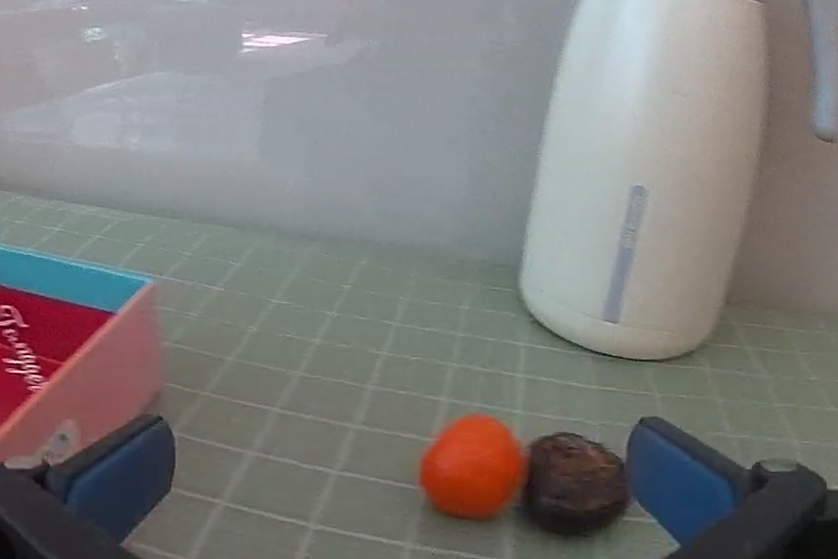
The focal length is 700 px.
**Reading the picture as a north-up map, is the dark brown fruit @ (x=578, y=482) further south than the white jug?**
Yes

**Is the white jug closer to the image's right edge than to its left edge?**
Yes

**A horizontal scan of the image sees the whole orange @ (x=474, y=465) before the white jug. At which edge, left or right, does the scan finish?**
Right

**Within the frame, could more equal-width items be lined up side by side to the right of the dark brown fruit @ (x=578, y=482) than to its left?**
No

**Which half of the photo would you search to find the part of the red box @ (x=28, y=350), right or left?**
Left

